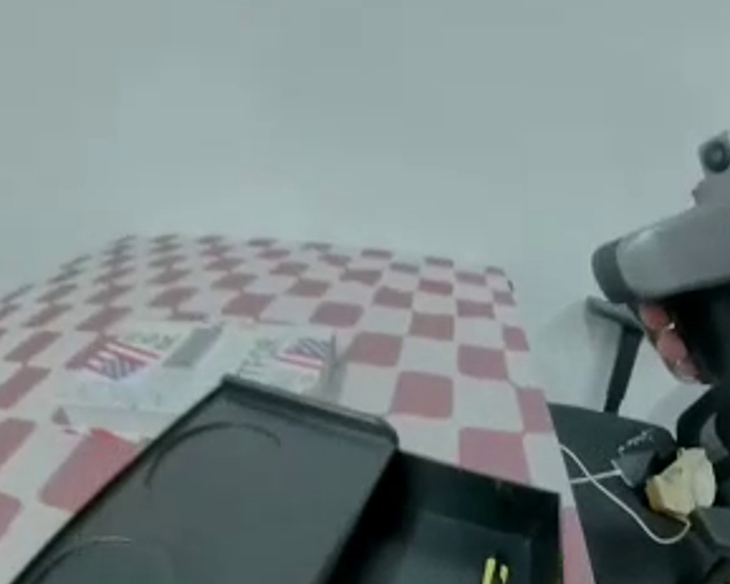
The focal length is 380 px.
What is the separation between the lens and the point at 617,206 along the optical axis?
76.4cm

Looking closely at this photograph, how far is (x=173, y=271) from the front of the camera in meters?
0.745

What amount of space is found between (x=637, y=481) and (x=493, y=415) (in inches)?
22.66

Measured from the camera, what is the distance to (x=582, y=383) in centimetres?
89.1

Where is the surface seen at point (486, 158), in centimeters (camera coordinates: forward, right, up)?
(80.6, 24.5, 29.4)

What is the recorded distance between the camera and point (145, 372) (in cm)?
35.8

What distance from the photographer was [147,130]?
933mm

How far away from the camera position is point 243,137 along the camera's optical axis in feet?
2.948

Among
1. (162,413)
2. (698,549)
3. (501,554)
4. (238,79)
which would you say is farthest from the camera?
(238,79)

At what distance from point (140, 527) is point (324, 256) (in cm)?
70.4

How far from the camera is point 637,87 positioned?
2.214 feet

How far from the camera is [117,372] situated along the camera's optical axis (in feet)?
1.172

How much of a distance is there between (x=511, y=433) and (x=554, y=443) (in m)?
0.045

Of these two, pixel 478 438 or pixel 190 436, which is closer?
pixel 190 436

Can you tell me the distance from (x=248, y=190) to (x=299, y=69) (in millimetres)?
290

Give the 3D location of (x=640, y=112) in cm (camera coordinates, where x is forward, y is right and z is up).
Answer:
(69.1, 54.6, 42.1)

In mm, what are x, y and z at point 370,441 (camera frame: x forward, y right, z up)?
(225, 1, -91)

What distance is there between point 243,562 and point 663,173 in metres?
0.993

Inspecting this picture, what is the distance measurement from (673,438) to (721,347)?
36.64 inches

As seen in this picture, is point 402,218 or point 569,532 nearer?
point 569,532

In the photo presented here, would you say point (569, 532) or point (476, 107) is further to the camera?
point (476, 107)

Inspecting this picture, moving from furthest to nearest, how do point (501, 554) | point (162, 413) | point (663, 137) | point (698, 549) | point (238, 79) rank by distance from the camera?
point (238, 79), point (663, 137), point (698, 549), point (162, 413), point (501, 554)

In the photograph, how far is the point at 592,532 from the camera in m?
0.506
